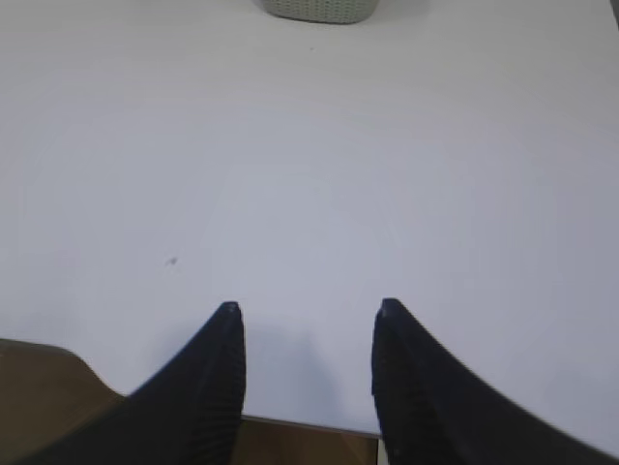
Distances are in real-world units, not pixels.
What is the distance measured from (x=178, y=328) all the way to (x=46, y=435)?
0.318 ft

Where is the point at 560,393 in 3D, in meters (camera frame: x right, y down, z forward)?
(0.158, 0.114, 0.303)

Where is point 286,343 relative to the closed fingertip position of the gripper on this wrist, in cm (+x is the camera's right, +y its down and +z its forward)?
(-1.5, 6.1, 19.8)

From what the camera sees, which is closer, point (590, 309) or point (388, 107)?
point (590, 309)

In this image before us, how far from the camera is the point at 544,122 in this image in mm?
425

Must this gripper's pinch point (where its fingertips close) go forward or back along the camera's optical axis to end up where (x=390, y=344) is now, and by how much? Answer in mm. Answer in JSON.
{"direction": "back", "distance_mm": 21}

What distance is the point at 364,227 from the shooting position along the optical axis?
367mm

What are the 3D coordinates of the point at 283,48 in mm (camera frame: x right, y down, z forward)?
(-27, -166, 478)

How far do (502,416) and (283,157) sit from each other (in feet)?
1.13

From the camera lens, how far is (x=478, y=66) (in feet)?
1.52

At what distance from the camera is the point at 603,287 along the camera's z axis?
34.2cm

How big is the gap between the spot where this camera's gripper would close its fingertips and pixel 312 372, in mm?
203

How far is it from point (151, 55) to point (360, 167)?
241 mm

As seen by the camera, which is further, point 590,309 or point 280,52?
point 280,52

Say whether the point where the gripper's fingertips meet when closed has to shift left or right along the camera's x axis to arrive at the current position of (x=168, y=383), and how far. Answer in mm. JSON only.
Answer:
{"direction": "left", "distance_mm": 23}

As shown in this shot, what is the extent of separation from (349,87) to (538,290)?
24.0 centimetres

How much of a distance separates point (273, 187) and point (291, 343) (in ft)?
0.42

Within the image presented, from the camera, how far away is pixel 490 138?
41.5 centimetres

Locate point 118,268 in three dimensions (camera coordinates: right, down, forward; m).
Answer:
(-0.140, 0.040, 0.348)

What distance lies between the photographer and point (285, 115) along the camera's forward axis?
0.43 m

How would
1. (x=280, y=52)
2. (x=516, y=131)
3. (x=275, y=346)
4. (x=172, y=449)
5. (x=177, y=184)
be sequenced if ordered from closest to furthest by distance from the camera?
1. (x=172, y=449)
2. (x=275, y=346)
3. (x=177, y=184)
4. (x=516, y=131)
5. (x=280, y=52)

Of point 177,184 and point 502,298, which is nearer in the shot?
point 502,298

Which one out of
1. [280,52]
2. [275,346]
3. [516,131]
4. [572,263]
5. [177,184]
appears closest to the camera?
[275,346]

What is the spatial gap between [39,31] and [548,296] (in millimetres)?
532

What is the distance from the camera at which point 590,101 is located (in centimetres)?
43.9

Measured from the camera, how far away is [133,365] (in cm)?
31.1

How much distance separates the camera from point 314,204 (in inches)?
14.87
